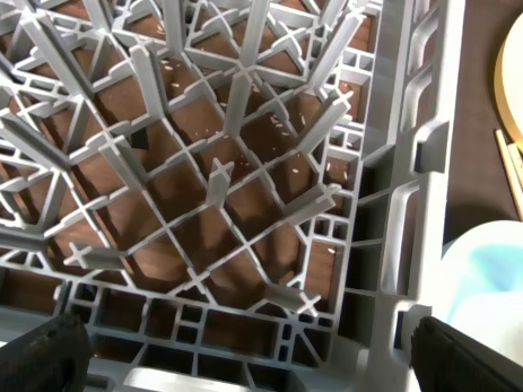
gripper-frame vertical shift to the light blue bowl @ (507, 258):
down 6.7 centimeters
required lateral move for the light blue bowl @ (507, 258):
right
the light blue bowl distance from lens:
24.2 centimeters
